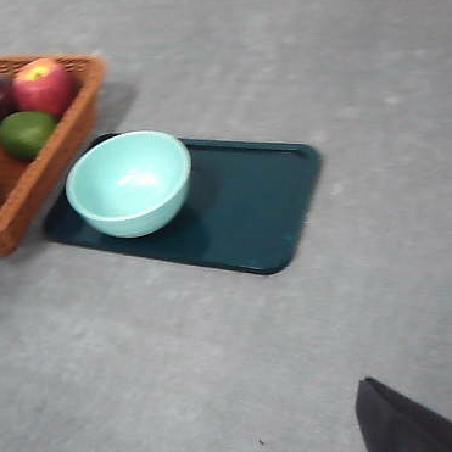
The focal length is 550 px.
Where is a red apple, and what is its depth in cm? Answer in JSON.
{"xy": [44, 87], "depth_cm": 63.3}
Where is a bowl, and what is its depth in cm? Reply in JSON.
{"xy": [129, 182], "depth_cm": 58.2}
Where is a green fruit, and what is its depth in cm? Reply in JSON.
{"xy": [26, 133], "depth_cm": 61.6}
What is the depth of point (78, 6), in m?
0.884
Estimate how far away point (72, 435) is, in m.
0.444
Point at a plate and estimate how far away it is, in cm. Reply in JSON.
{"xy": [256, 206], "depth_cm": 53.9}
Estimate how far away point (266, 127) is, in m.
0.610
